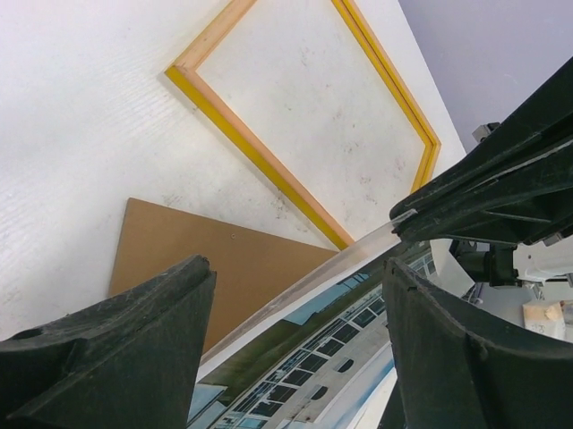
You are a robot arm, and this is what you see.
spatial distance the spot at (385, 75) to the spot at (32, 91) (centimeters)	52.6
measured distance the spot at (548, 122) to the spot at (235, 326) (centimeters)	34.0
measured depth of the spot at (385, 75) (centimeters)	66.0
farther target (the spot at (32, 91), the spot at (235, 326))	spot at (235, 326)
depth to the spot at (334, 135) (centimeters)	55.9
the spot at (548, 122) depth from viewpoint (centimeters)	16.2
